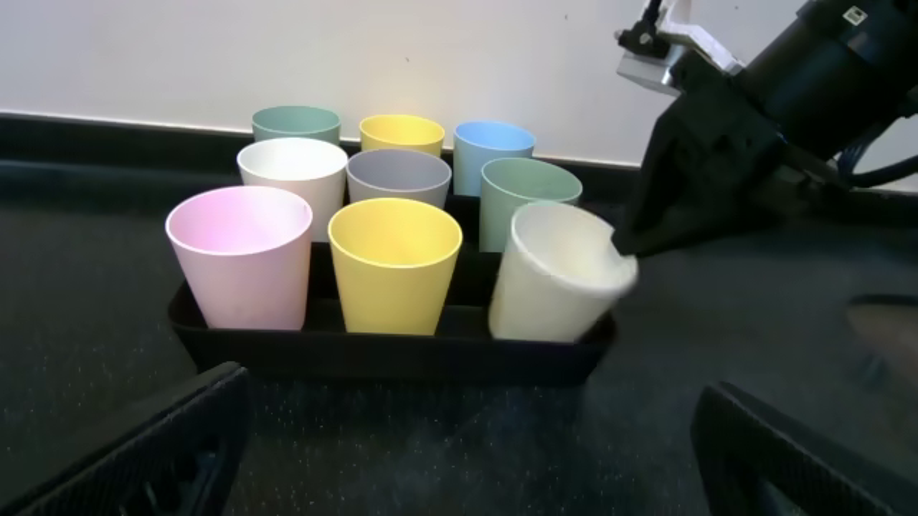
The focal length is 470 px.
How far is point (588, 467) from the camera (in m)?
0.248
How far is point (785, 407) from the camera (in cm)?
30.0
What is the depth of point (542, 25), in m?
0.418
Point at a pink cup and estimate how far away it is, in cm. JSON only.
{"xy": [237, 230], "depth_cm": 28.1}
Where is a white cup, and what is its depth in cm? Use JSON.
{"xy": [594, 278], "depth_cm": 26.6}
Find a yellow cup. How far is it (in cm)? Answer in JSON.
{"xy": [396, 235], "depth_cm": 29.1}
